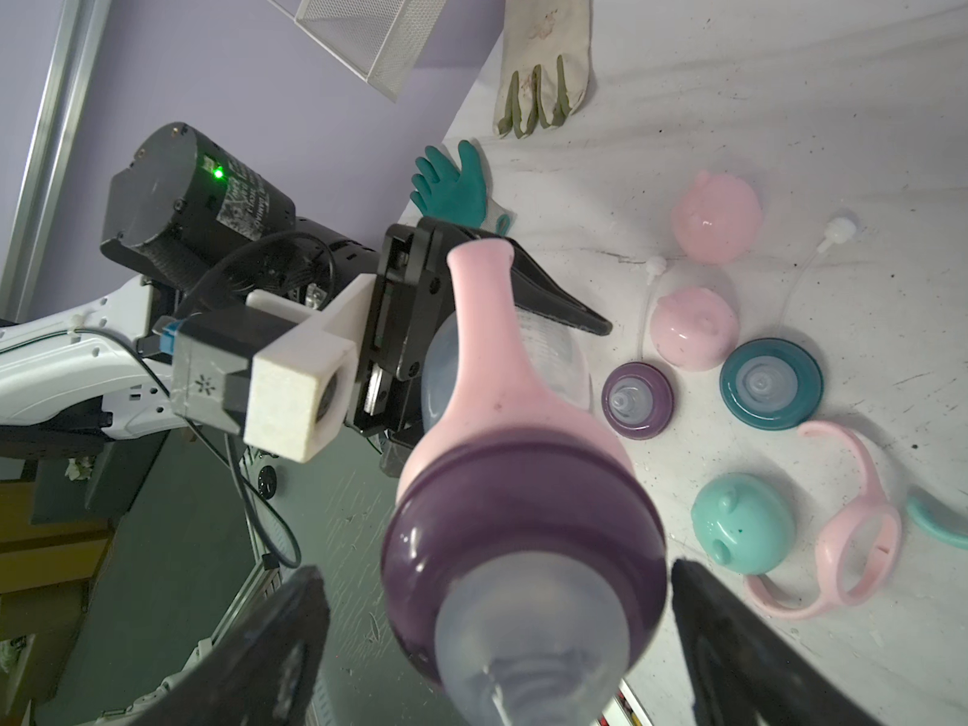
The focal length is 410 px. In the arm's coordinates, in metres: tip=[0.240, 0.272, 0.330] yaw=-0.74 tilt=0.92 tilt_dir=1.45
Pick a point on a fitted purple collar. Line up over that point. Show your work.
Fitted purple collar: pixel (524, 521)
Where the gripper would land: (495, 586)
Gap right in the image ≈ 0.018 m
Gap up in the image ≈ 0.017 m
Image right, in the arm's axes = (cos(yaw), sin(yaw)) = (cos(-0.74), sin(-0.74)) = (0.738, -0.674)
Image up, in the arm's axes = (-sin(yaw), cos(yaw)) = (0.674, 0.738)
Move = gap right × image right + gap up × image up = 0.018 × (0.738, -0.674) + 0.017 × (0.674, 0.738) = (0.025, 0.000) m
Goal = tip + move = (0.240, 0.272) + (0.025, 0.000) = (0.265, 0.272) m
Length of the move = √(0.025² + 0.000²) = 0.025 m
Already lined up (within 0.02 m)? 0.025 ≥ 0.02, so no
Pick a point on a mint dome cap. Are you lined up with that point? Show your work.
Mint dome cap: pixel (743, 521)
Where the gripper would land: (495, 586)
Gap right in the image ≈ 0.019 m
Gap up in the image ≈ -0.010 m (measured parallel to the ground, though from here the point appears above the landing spot)
Image right, in the arm's axes = (cos(yaw), sin(yaw)) = (cos(-0.74), sin(-0.74)) = (0.738, -0.674)
Image up, in the arm's axes = (-sin(yaw), cos(yaw)) = (0.674, 0.738)
Move = gap right × image right + gap up × image up = 0.019 × (0.738, -0.674) + (-0.010) × (0.674, 0.738) = (0.007, -0.020) m
Goal = tip + move = (0.240, 0.272) + (0.007, -0.020) = (0.247, 0.252) m
Length of the move = √(0.007² + (-0.020)²) = 0.021 m
Lined up (within 0.02 m)? 0.021 ≥ 0.02, so no
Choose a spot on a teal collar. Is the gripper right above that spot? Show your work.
Teal collar: pixel (771, 382)
Where the gripper would land: (495, 586)
Gap right in the image ≈ 0.046 m
Gap up in the image ≈ 0.084 m
Image right, in the arm's axes = (cos(yaw), sin(yaw)) = (cos(-0.74), sin(-0.74)) = (0.738, -0.674)
Image up, in the arm's axes = (-sin(yaw), cos(yaw)) = (0.674, 0.738)
Move = gap right × image right + gap up × image up = 0.046 × (0.738, -0.674) + 0.084 × (0.674, 0.738) = (0.091, 0.031) m
Goal = tip + move = (0.240, 0.272) + (0.091, 0.031) = (0.331, 0.303) m
Length of the move = √(0.091² + 0.031²) = 0.096 m
Lined up (within 0.02 m)? 0.096 ≥ 0.02, so no
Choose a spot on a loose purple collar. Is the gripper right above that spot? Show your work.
Loose purple collar: pixel (637, 398)
Where the gripper would land: (495, 586)
Gap right in the image ≈ -0.057 m (measured parallel to the ground, though from here the point appears right of the landing spot)
Gap up in the image ≈ 0.080 m
Image right, in the arm's axes = (cos(yaw), sin(yaw)) = (cos(-0.74), sin(-0.74)) = (0.738, -0.674)
Image up, in the arm's axes = (-sin(yaw), cos(yaw)) = (0.674, 0.738)
Move = gap right × image right + gap up × image up = -0.057 × (0.738, -0.674) + 0.080 × (0.674, 0.738) = (0.012, 0.097) m
Goal = tip + move = (0.240, 0.272) + (0.012, 0.097) = (0.252, 0.369) m
Length of the move = √(0.012² + 0.097²) = 0.098 m
Lined up (within 0.02 m)? 0.098 ≥ 0.02, so no
